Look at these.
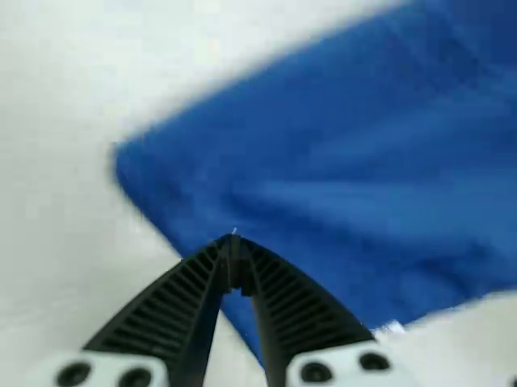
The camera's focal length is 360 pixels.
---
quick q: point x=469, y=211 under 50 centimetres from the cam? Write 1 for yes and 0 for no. 1
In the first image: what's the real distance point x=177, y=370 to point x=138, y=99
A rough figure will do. 12 centimetres
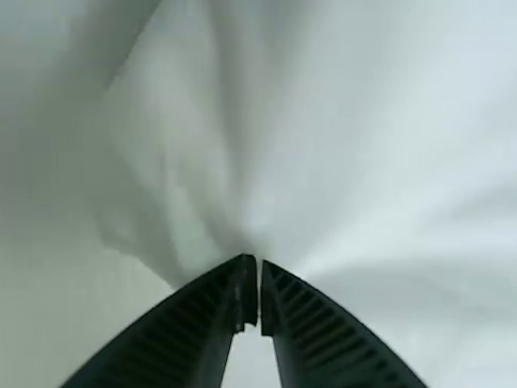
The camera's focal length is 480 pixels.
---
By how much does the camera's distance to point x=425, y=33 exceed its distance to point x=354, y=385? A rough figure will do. 3 centimetres
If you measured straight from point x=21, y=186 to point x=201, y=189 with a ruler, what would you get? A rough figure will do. 5 centimetres
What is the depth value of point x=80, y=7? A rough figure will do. 13 centimetres
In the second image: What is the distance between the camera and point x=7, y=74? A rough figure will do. 14 centimetres
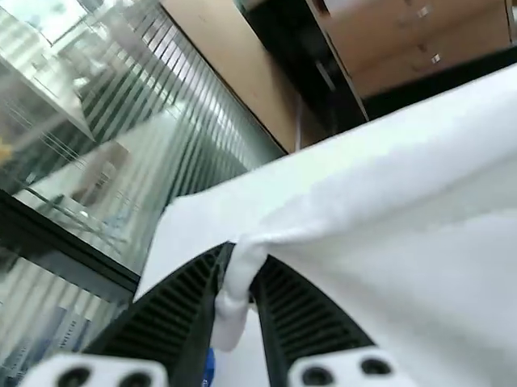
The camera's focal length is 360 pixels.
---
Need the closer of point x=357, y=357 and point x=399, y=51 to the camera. point x=357, y=357
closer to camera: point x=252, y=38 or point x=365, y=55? point x=365, y=55
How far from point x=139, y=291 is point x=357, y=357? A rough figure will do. 65 centimetres
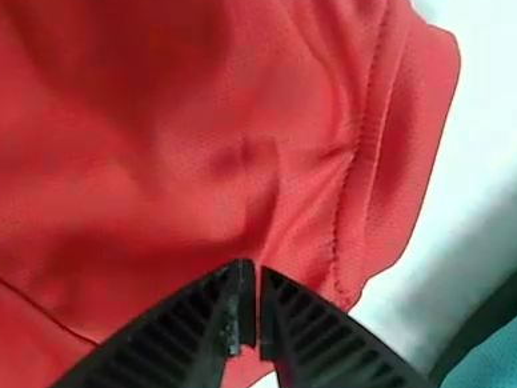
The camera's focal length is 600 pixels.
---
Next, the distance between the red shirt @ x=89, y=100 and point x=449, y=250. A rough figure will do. 11 centimetres
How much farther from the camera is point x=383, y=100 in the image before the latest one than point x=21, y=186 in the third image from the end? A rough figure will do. 99 centimetres
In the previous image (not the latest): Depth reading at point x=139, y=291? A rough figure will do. 66 centimetres
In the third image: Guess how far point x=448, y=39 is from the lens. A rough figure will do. 120 centimetres
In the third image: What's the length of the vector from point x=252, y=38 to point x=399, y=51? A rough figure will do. 57 centimetres
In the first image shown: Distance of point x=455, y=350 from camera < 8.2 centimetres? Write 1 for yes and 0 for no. 0
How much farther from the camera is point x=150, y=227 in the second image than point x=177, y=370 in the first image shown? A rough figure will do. 7 centimetres
